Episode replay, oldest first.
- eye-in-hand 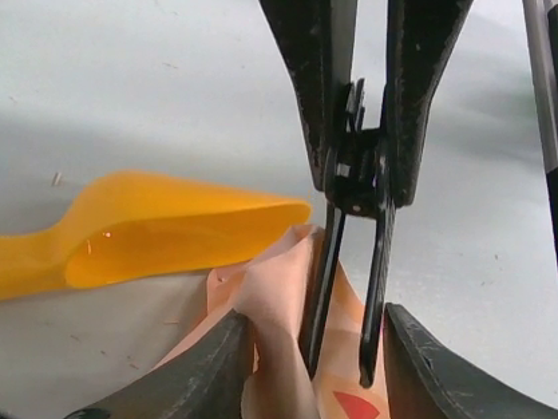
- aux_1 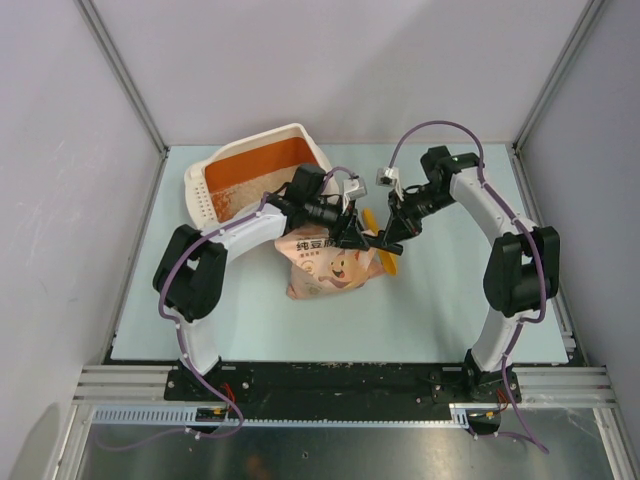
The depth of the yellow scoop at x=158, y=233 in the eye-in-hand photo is 25.2 cm.
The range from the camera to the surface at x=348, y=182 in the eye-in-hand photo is 13.9 cm.
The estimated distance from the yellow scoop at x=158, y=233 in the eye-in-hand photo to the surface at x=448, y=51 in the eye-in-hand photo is 17.7 cm.
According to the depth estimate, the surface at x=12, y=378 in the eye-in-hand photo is 24.6 cm from the camera.
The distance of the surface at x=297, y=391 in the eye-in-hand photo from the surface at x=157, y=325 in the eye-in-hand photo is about 16.9 cm.
